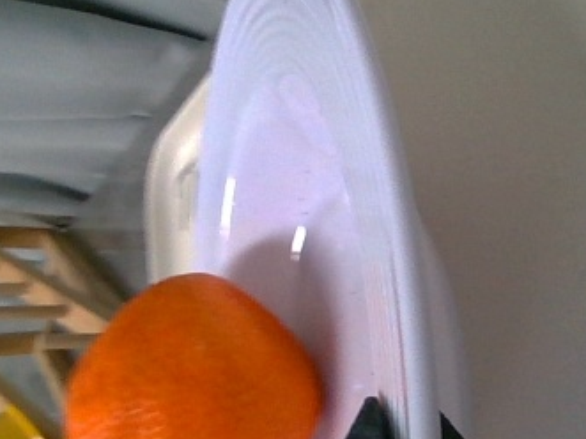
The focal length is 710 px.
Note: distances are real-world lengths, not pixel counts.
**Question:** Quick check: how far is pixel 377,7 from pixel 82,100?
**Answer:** 22.0 centimetres

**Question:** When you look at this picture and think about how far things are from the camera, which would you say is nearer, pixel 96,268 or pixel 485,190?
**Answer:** pixel 485,190

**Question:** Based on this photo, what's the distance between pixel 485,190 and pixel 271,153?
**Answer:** 6.8 centimetres

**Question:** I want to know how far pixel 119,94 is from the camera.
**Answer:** 37.7 centimetres

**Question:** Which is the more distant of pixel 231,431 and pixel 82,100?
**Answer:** pixel 82,100

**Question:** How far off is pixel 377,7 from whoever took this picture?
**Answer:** 19.8 centimetres

